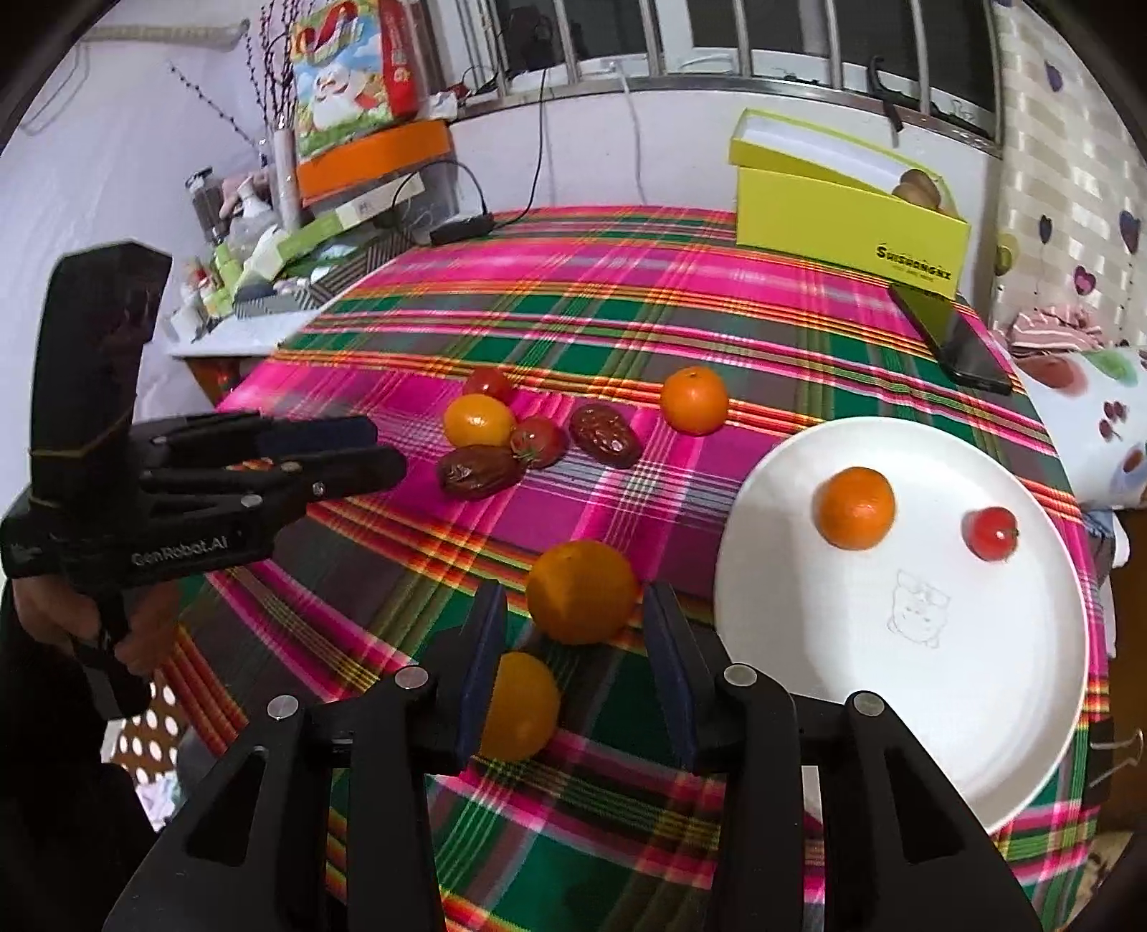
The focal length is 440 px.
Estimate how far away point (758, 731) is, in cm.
6.1
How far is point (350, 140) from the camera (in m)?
0.50
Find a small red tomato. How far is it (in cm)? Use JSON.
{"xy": [539, 441], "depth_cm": 21.3}
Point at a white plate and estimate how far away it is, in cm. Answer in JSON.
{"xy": [910, 590], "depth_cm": 14.1}
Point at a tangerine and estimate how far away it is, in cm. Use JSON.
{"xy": [579, 587], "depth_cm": 14.5}
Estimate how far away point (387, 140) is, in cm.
50.5
